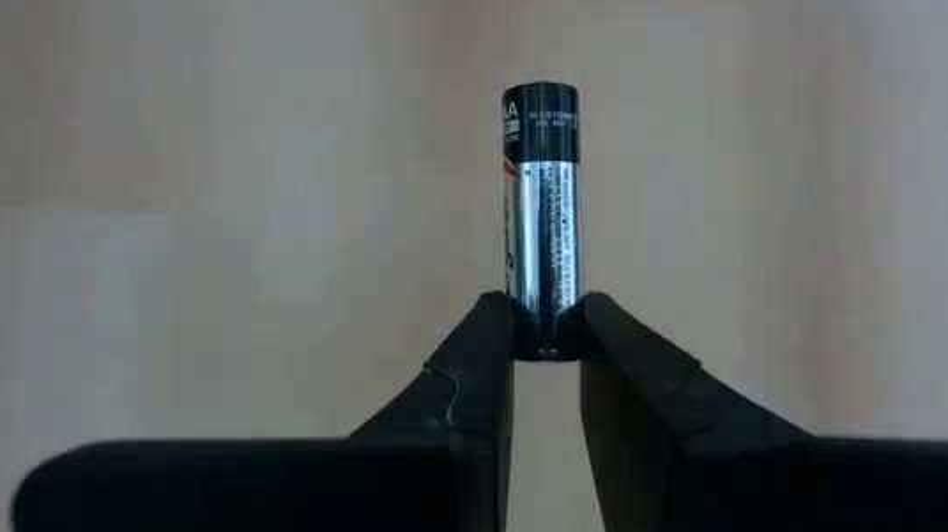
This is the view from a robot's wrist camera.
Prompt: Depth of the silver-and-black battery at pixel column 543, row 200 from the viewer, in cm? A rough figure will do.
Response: Approximately 10 cm.

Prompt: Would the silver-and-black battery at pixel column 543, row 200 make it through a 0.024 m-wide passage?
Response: yes

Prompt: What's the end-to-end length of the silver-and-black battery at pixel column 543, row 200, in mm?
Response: Looks like 47 mm.

